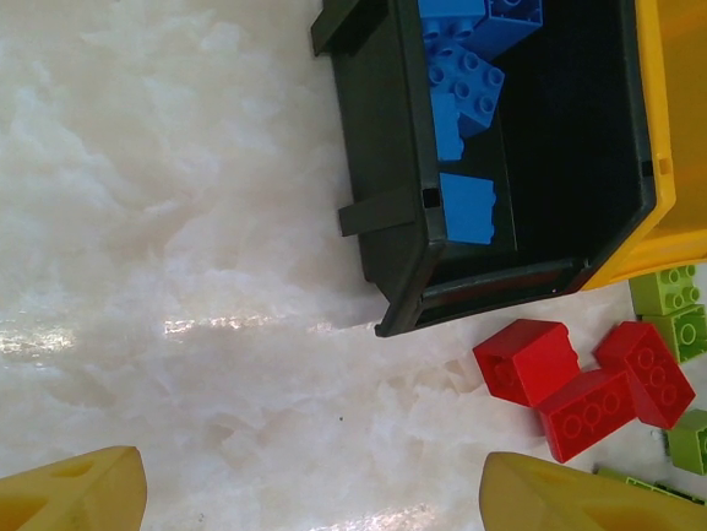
Q: Holding the gripper in place, would the lime green lego at (662,293) need a rightward shift to come in line with it? Write 1 for yes and 0 for no.
A: 0
Q: The lime green lego at (662,293) is where the blue lego at (468,196) has to end up. Which way does it move, left or right?
A: right
Q: Given the red lego at (634,348), is the blue lego at (468,196) left or right of it in the image?
A: left
Q: With a forward move of 6.9 centimeters, do the fingertips end up short of where they'd be level with the blue lego at (468,196)? Write 1 for yes and 0 for no.
A: 1
